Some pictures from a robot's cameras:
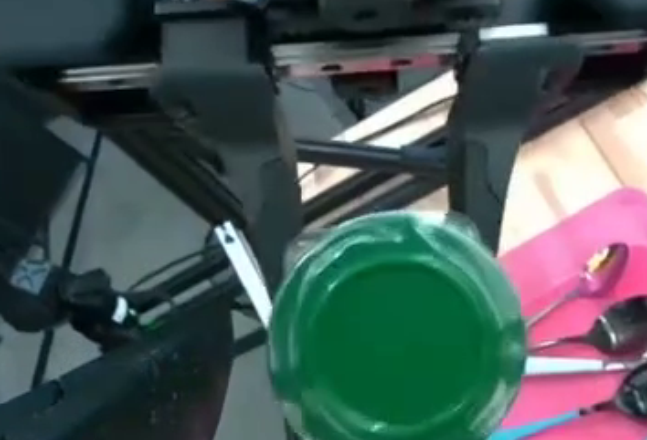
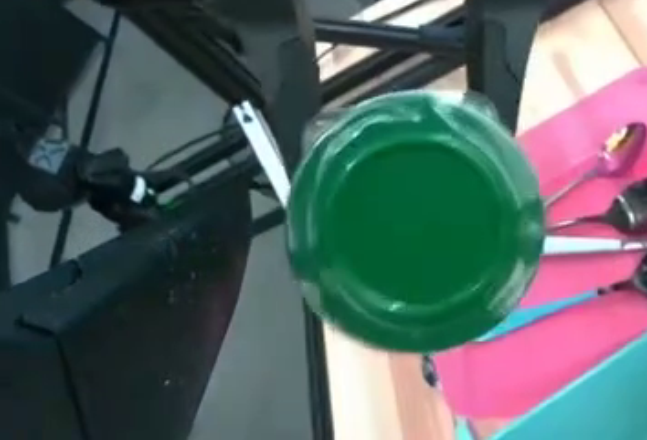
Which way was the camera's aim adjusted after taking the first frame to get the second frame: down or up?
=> down
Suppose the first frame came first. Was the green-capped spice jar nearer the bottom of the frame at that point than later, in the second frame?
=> yes
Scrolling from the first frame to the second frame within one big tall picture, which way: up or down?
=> down
